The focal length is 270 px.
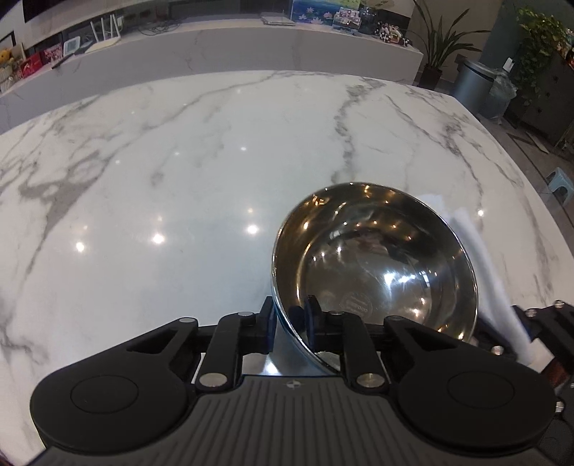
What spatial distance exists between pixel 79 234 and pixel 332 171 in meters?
0.265

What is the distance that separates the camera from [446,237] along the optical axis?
153 millimetres

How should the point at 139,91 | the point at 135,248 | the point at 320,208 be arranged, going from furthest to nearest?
the point at 139,91 > the point at 135,248 > the point at 320,208

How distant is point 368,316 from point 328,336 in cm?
7.8

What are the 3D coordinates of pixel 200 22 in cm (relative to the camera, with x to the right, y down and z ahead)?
(-48.2, -114.1, 100.4)

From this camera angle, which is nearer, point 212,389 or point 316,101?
point 212,389

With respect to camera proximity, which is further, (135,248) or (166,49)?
(166,49)

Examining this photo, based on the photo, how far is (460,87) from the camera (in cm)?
127.6

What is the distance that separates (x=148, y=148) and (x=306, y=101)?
22.9cm

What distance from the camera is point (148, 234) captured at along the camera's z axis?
8.14 inches

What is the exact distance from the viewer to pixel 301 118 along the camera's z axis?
1.074 feet

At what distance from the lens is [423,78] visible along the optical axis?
1361mm

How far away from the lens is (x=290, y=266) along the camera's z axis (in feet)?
0.491

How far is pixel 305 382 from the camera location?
6.1 cm

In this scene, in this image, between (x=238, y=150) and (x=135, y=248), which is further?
(x=238, y=150)

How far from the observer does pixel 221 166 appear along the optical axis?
0.260m

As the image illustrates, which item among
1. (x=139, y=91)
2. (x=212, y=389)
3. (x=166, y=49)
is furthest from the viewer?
(x=166, y=49)

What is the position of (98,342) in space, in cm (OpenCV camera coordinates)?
(-14.5, 7.8, 15.1)

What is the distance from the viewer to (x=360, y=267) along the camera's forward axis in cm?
17.3

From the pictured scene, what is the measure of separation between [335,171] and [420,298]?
0.539 ft

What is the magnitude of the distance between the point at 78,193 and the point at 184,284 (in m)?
0.177

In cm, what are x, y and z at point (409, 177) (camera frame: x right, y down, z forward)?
(13.8, -7.3, 29.0)

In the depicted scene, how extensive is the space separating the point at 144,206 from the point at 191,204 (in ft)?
0.153
